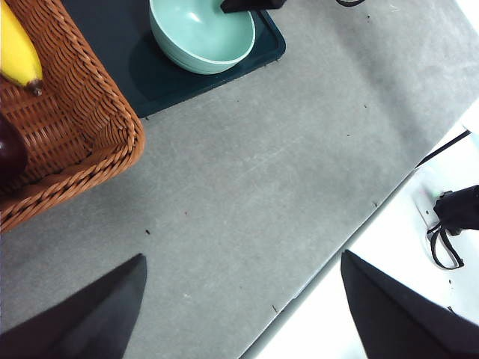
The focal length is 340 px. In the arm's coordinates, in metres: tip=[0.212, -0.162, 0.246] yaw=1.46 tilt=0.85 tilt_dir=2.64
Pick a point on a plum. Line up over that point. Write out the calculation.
Plum: pixel (9, 153)
Spot straight below the gripper: (149, 303)
Gap right in the picture ≈ -0.121 m
Gap up in the picture ≈ 0.097 m
Picture right, in the arm's axes = (cos(yaw), sin(yaw)) = (cos(1.46), sin(1.46)) = (0.111, 0.994)
Picture up, in the arm's axes = (-sin(yaw), cos(yaw)) = (-0.994, 0.111)
Move = gap right * picture right + gap up * picture up = -0.121 * (0.111, 0.994) + 0.097 * (-0.994, 0.111) = (-0.110, -0.110) m
New position = tip + move = (0.212, -0.162) + (-0.110, -0.110) = (0.102, -0.272) m
Distance to move = sqrt((-0.110)^2 + (-0.110)^2) = 0.156 m
Lined up to begin with (within 0.02 m)? 0.156 >= 0.02, so no
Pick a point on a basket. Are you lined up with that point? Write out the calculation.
Basket: pixel (83, 127)
Spot straight below the gripper: (149, 303)
Gap right in the picture ≈ -0.081 m
Gap up in the picture ≈ 0.152 m
Picture right, in the arm's axes = (cos(yaw), sin(yaw)) = (cos(1.46), sin(1.46)) = (0.111, 0.994)
Picture up, in the arm's axes = (-sin(yaw), cos(yaw)) = (-0.994, 0.111)
Move = gap right * picture right + gap up * picture up = -0.081 * (0.111, 0.994) + 0.152 * (-0.994, 0.111) = (-0.160, -0.064) m
New position = tip + move = (0.212, -0.162) + (-0.160, -0.064) = (0.052, -0.226) m
Distance to move = sqrt((-0.160)^2 + (-0.064)^2) = 0.172 m
Lined up (within 0.02 m)? 0.172 >= 0.02, so no
